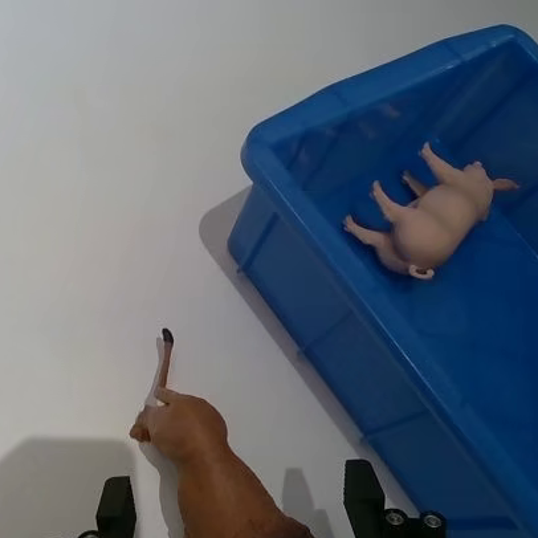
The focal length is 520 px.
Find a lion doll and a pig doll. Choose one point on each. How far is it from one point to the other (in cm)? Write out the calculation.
Lion doll: at (220, 497), depth ~ 15.6 cm
Pig doll: at (439, 219), depth ~ 24.3 cm
Gap across the image ~ 14.2 cm
Depth gap = 24.3 - 15.6 = 8.7 cm
Straight-line distance = sqrt(gap across the image**2 + depth gap**2) = sqrt(14.2**2 + 8.7**2) = 16.7 cm
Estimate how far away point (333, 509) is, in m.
0.217
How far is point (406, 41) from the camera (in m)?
0.343
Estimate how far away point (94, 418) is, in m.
0.206
